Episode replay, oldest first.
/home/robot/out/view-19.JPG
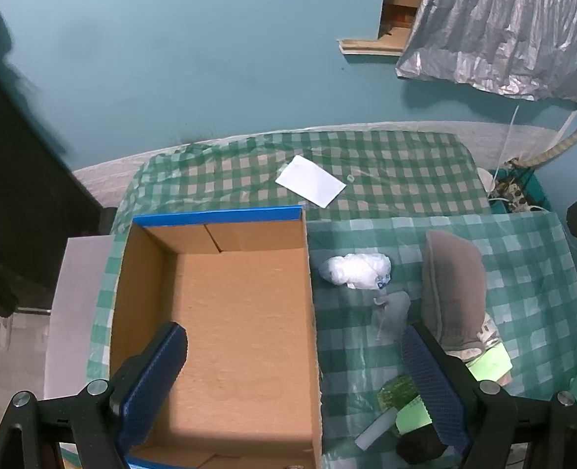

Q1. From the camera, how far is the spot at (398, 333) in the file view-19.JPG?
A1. 36 cm.

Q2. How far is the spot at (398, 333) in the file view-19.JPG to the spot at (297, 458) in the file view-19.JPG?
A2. 21 cm.

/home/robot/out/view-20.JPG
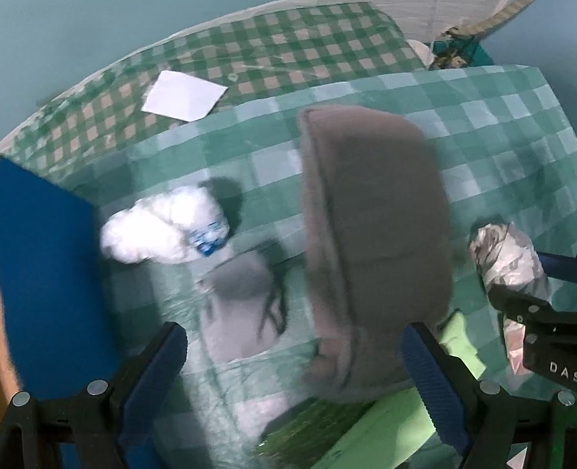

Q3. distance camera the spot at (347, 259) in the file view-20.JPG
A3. 17 cm.

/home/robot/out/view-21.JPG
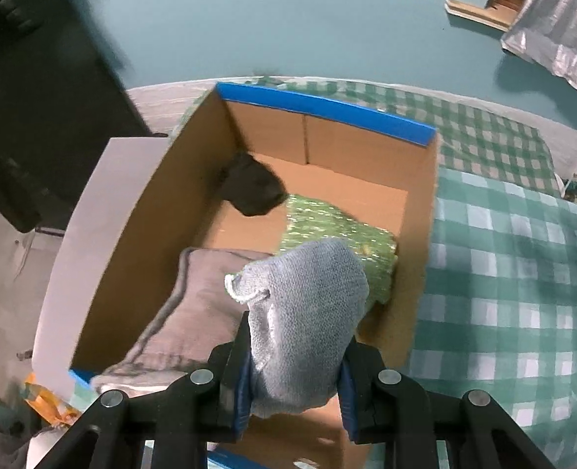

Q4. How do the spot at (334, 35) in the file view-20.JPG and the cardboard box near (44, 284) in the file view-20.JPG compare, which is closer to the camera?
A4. The cardboard box near (44, 284) in the file view-20.JPG.

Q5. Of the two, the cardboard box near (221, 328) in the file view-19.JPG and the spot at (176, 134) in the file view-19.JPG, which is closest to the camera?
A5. The cardboard box near (221, 328) in the file view-19.JPG.

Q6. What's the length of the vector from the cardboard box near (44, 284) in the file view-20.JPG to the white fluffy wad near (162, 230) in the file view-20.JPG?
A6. 9 cm.

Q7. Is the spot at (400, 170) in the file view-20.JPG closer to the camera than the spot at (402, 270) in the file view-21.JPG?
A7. Yes.

